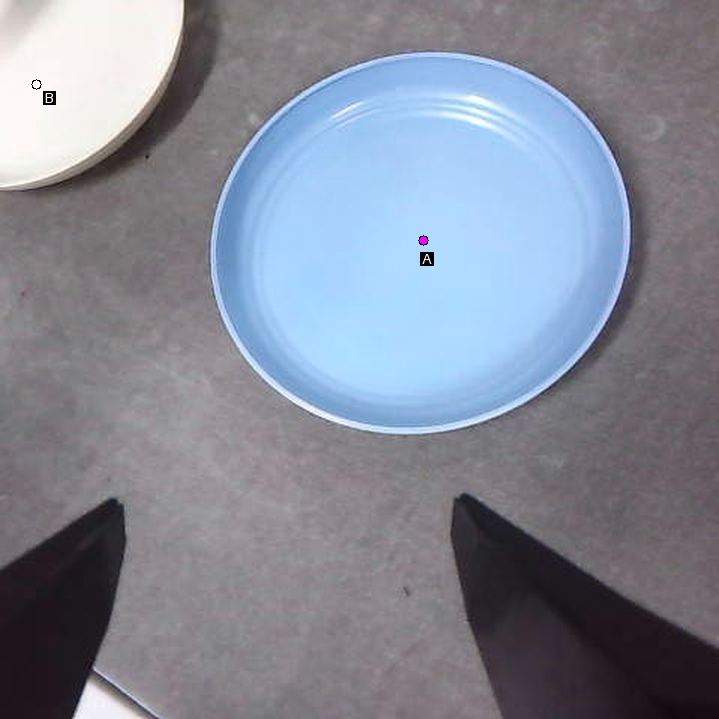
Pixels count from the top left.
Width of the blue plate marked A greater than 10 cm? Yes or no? Yes.
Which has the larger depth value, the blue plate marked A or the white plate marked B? The white plate.
